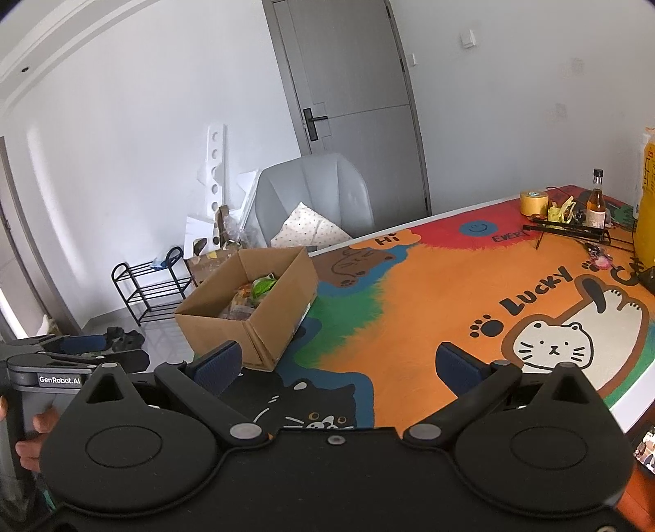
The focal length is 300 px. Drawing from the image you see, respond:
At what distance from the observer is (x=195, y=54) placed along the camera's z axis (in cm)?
151.1

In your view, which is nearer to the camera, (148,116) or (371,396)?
(371,396)

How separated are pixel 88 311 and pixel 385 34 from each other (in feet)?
11.040

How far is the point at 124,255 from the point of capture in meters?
2.006

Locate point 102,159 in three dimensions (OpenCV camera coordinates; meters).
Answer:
(-1.724, -0.815, 1.662)

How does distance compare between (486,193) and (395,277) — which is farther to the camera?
(486,193)

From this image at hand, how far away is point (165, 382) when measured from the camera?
0.073 meters

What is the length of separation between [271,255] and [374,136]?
5.692ft

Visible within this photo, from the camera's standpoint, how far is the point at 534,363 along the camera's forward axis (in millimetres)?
313

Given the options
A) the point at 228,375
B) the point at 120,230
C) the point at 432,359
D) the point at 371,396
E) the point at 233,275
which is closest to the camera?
the point at 228,375

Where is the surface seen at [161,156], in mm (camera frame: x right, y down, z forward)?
(-1207, -783, 1766)

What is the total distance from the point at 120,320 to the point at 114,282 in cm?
46.6

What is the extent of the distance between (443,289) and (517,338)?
164 millimetres

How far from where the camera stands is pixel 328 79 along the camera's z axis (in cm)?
176.1

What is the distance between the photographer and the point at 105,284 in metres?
2.069

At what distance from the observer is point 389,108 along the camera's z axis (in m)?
1.908

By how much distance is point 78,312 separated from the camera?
2.100 metres

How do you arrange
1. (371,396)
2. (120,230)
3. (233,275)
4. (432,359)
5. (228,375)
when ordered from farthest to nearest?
1. (120,230)
2. (233,275)
3. (432,359)
4. (371,396)
5. (228,375)

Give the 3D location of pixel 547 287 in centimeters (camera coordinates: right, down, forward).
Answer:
(35.0, 2.8, 42.3)

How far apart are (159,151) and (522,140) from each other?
7.028 ft

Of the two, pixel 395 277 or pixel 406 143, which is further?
pixel 406 143

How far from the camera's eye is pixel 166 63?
1488mm

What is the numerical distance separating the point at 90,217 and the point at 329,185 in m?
1.990
